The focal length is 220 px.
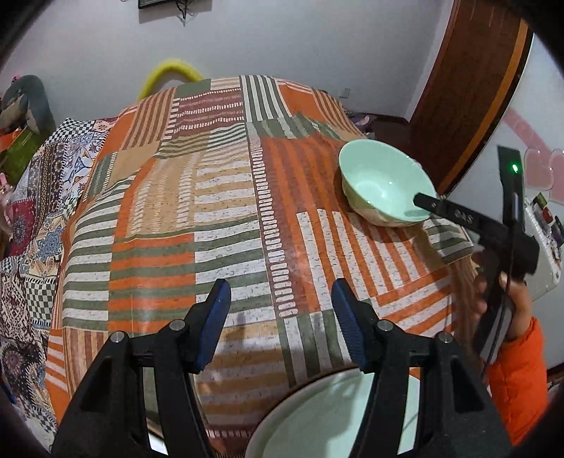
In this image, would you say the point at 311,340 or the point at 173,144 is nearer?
the point at 311,340

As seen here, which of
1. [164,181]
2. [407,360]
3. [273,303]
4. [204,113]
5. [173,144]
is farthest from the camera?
[204,113]

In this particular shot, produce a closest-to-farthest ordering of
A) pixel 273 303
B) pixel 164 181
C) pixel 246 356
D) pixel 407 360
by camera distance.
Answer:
1. pixel 407 360
2. pixel 246 356
3. pixel 273 303
4. pixel 164 181

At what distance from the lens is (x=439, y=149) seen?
147.8 cm

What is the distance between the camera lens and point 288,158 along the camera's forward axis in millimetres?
291

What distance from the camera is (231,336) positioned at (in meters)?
0.171

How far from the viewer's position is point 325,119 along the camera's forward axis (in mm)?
507

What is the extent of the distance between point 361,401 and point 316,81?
171.5 centimetres

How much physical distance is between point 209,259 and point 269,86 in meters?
0.531

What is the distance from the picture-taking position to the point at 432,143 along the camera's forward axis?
154.6cm

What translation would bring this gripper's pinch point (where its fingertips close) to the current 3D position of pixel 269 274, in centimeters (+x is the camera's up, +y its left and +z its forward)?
(-1.0, 1.2, 7.5)

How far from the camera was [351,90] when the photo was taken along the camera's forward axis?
1.454m

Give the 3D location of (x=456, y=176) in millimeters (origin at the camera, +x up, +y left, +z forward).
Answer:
(304, -1032, 952)

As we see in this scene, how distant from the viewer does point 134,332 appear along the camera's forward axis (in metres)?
0.167

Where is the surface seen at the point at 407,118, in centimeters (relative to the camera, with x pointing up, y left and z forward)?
(115.4, -132.2, 180.3)

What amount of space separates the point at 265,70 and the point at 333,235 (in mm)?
1383

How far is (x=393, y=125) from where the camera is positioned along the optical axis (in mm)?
1819

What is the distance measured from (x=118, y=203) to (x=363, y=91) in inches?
75.30

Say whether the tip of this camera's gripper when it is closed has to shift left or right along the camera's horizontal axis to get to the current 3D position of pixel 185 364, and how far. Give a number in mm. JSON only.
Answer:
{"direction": "left", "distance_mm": 34}

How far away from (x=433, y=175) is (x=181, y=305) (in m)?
1.957

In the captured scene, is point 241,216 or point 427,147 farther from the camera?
point 427,147

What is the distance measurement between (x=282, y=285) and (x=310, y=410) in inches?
4.83

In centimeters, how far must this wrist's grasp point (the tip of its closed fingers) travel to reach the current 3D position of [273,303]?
7.0

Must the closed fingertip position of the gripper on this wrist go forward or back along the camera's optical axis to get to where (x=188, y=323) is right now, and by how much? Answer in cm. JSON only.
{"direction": "back", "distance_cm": 5.5}

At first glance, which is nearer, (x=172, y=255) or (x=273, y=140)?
(x=172, y=255)

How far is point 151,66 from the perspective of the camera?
2.694 feet

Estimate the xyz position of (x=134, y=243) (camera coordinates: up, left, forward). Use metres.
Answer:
(-0.020, 0.179, 0.218)
